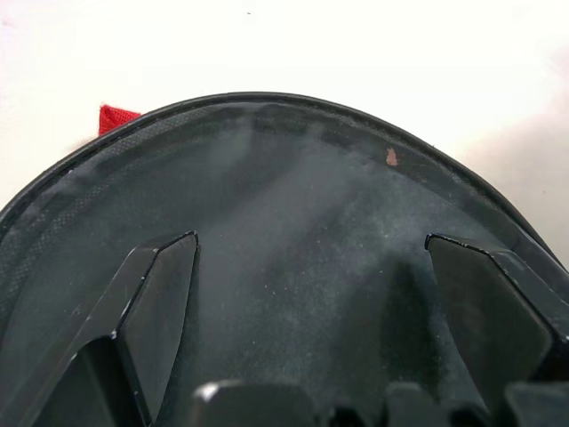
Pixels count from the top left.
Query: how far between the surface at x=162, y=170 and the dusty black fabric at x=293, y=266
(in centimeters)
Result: around 5.5 cm
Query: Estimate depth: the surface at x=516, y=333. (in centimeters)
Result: around 6.6 cm
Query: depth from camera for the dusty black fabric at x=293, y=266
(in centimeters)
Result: around 10.9 cm
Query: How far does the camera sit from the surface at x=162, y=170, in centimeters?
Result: around 11.8 cm
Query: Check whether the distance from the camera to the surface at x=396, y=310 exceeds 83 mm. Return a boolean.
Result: true
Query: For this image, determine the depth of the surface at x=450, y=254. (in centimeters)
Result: around 9.5 cm
